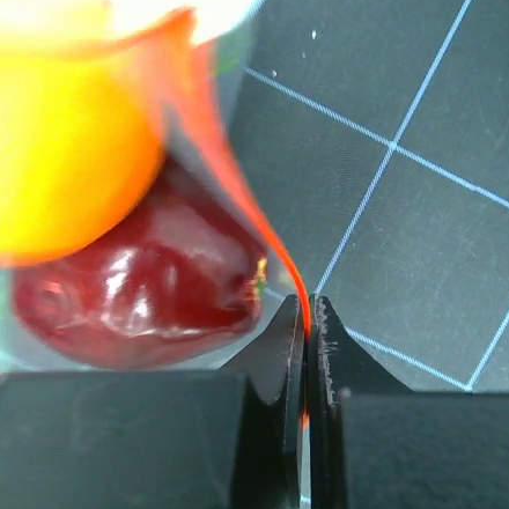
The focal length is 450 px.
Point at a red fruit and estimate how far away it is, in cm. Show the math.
Position in the image: (163, 292)
Edges: (60, 352), (239, 223)
Size in pixels = √((239 - 60)² + (352 - 223)²) = 221 px
Actual size ≈ 7.2 cm
Depth = focal length · actual size / size in pixels = 450 · 7.2 / 221 = 14.7 cm
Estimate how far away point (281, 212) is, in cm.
26.4
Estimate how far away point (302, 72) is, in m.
0.257
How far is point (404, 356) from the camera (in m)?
0.273
